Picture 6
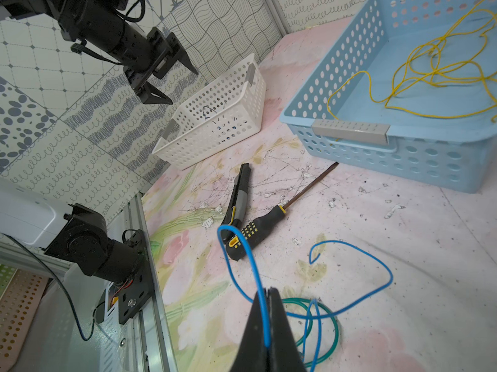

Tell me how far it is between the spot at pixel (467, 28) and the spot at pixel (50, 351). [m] Approx. 0.895 metres.
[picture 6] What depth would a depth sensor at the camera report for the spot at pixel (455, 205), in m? Approx. 0.176 metres.
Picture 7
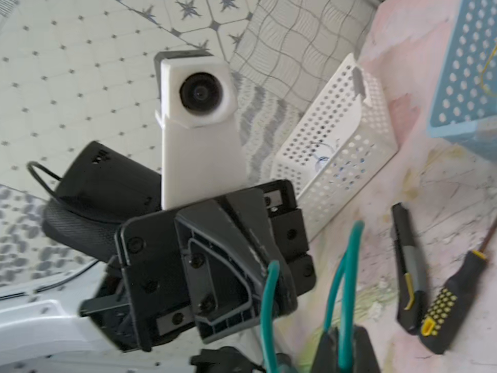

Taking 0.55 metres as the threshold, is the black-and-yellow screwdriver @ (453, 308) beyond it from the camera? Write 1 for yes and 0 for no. 0
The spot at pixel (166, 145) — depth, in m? Approx. 0.202 metres.
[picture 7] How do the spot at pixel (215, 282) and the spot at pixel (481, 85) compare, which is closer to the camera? The spot at pixel (215, 282).
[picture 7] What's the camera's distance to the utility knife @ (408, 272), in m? Approx. 0.342 metres.
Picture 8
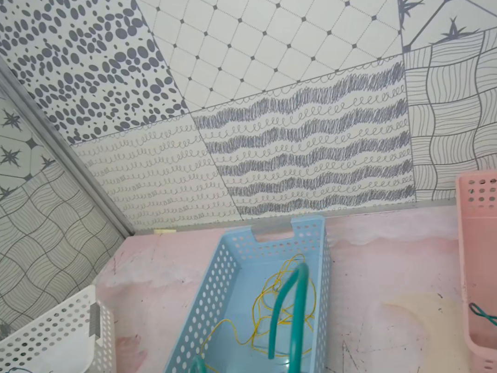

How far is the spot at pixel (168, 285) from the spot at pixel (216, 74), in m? Approx. 0.417 metres.
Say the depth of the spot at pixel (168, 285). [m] Approx. 0.685 metres.
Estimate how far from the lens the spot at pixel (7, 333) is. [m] Approx. 0.697 metres.
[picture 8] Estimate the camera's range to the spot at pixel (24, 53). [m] Approx. 0.735 metres.
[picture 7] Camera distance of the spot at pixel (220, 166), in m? Approx. 0.216 metres.
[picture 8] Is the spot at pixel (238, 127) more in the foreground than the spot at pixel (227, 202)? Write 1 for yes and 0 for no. 1
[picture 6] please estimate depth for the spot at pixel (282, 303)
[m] Approx. 0.083 metres.
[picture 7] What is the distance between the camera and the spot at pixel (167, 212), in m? Approx. 0.195 metres.
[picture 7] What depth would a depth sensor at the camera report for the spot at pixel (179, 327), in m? Approx. 0.205 metres.
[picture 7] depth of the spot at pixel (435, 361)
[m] Approx. 0.299 metres.
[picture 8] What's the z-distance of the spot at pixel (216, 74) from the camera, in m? Approx. 0.603 metres.
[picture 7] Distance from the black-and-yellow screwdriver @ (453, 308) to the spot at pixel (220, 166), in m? Approx. 0.228 metres.
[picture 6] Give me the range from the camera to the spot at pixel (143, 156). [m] Approx. 0.670 metres.
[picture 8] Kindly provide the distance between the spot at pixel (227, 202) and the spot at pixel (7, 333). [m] Approx. 0.528 metres.
